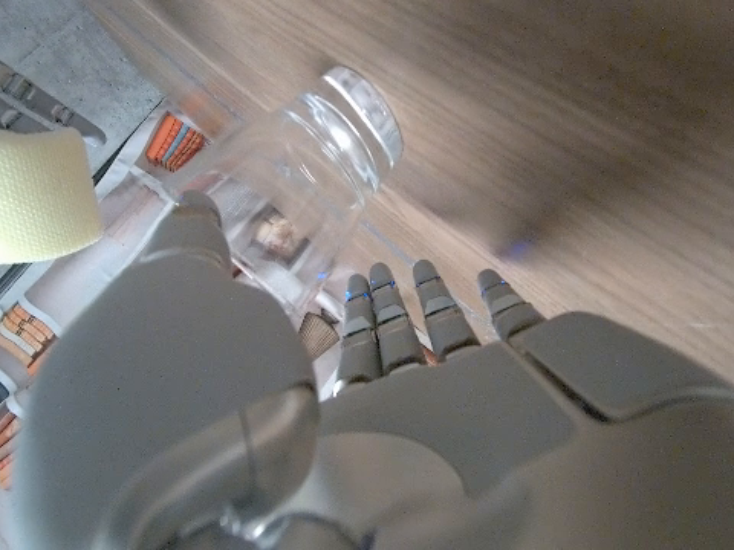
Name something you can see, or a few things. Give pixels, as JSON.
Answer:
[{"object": "glass cup", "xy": [323, 135]}]

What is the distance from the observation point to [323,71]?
0.670 ft

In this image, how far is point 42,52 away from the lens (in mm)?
654

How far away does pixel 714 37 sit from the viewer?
7.7 cm

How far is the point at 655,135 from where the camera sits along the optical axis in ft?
0.33

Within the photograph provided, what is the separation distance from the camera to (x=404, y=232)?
0.990 feet

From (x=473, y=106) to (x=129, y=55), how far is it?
0.88 m

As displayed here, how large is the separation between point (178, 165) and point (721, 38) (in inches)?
34.96

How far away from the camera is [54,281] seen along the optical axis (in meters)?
0.74

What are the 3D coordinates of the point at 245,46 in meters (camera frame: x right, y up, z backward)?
(-0.092, 0.159, -0.260)

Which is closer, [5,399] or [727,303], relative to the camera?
[727,303]

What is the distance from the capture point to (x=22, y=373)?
2.254 feet

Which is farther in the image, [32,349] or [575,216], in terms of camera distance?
[32,349]

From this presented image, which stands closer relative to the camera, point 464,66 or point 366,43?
point 464,66

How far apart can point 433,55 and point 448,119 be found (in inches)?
1.08

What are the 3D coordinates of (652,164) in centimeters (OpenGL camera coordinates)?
(8.7, 3.1, -10.7)

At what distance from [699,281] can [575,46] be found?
0.295 feet

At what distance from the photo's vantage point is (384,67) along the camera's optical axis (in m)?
0.16
